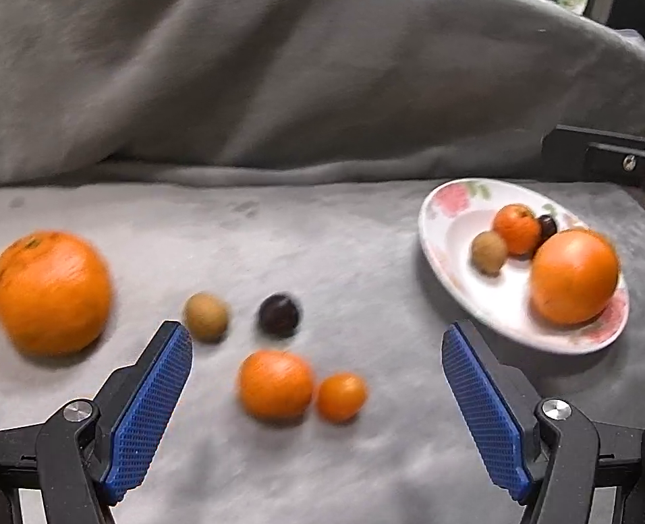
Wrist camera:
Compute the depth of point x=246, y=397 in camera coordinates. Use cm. It's roughly 18.4 centimetres from the lens.
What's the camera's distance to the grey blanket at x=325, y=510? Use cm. Around 16.6 centimetres.
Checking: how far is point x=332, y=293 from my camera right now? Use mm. Depth: 264 millimetres.
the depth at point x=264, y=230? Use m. 0.296 metres from the camera.
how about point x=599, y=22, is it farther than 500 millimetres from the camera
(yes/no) Yes
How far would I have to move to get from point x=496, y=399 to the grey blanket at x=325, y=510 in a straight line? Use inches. My estimate is 4.8 inches.
